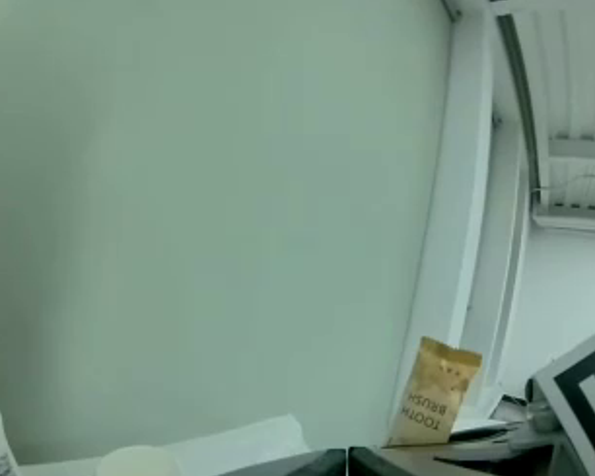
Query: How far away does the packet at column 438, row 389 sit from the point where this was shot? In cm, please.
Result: 16.3 cm
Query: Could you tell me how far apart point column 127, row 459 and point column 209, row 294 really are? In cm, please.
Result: 28.0 cm
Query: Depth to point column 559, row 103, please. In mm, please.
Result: 1658 mm
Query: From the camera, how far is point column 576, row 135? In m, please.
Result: 1.820 m
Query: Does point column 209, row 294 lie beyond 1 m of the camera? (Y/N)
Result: N
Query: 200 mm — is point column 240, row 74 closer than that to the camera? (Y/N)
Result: N
